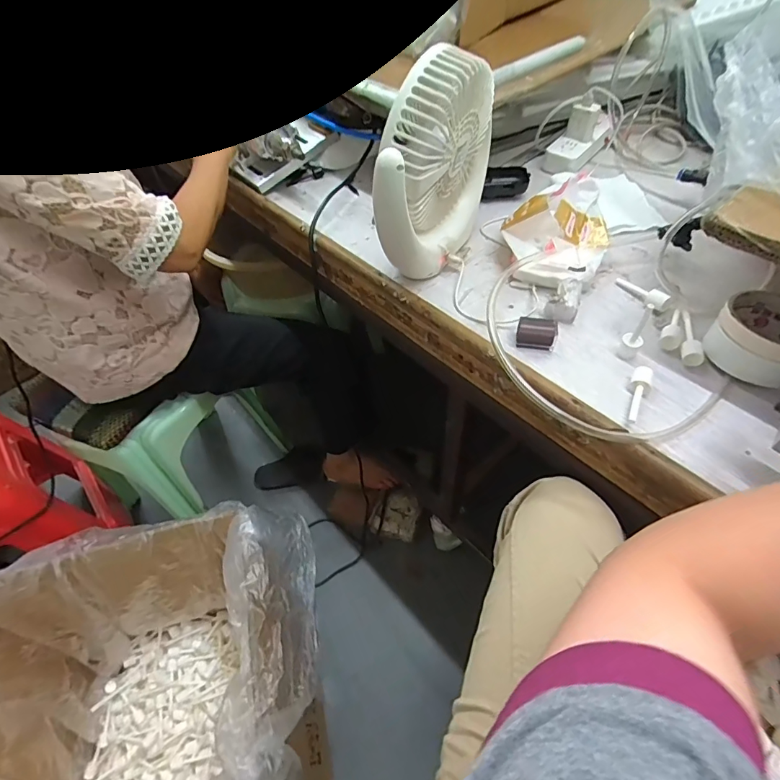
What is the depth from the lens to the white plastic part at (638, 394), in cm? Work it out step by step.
Opposite edges: (643, 366), (633, 423)
Real size across the view ≈ 5.5 cm
Size in pixels = √((643 - 633)² + (423 - 366)²) = 58 px
Focal length ≈ 440 px
Depth = focal length × real size / size in pixels = 440 × 5.5 / 58 = 41.7 cm
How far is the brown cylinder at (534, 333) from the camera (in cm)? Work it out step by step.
Opposite edges: (516, 333), (558, 333)
Real size across the view ≈ 4.4 cm
Size in pixels = 558 - 516 = 42 px
Depth = focal length × real size / size in pixels = 440 × 4.4 / 42 = 46.1 cm
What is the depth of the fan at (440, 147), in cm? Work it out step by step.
Opposite edges: (459, 47), (405, 277)
Real size across the view ≈ 26.0 cm
Size in pixels = √((459 - 405)² + (277 - 47)²) = 236 px
Depth = focal length × real size / size in pixels = 440 × 26.0 / 236 = 48.5 cm
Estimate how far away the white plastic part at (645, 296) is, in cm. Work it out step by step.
Opposite edges: (615, 281), (668, 305)
Real size across the view ≈ 6.7 cm
Size in pixels = √((668 - 615)² + (305 - 281)²) = 58 px
Depth = focal length × real size / size in pixels = 440 × 6.7 / 58 = 50.8 cm
